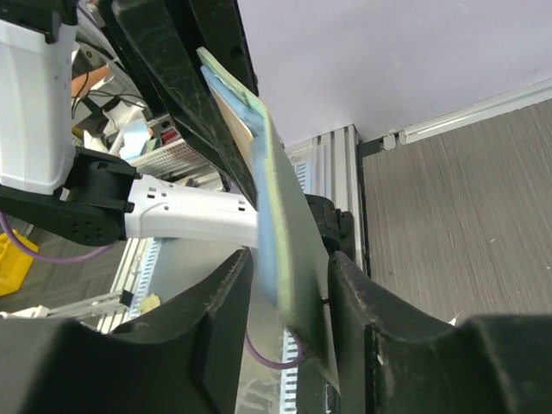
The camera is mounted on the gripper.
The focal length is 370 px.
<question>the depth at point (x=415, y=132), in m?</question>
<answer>0.681 m</answer>
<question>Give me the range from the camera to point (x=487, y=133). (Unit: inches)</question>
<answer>22.3 in</answer>
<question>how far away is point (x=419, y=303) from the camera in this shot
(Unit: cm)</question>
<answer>47.6 cm</answer>
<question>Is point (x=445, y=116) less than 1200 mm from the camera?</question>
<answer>yes</answer>
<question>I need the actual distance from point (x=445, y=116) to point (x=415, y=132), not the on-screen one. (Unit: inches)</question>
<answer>2.3 in</answer>
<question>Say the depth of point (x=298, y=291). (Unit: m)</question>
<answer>0.114 m</answer>
